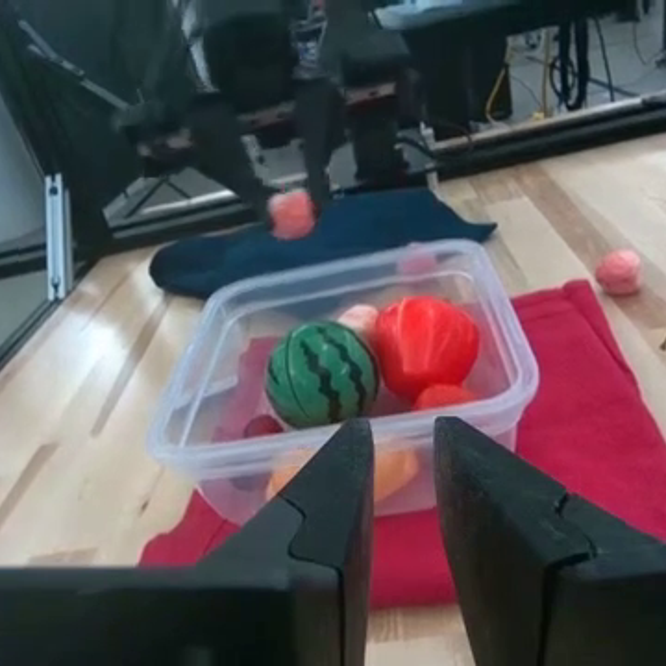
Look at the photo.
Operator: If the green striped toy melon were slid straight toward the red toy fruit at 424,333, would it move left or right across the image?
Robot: right
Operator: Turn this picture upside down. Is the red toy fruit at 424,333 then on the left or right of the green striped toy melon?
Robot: left
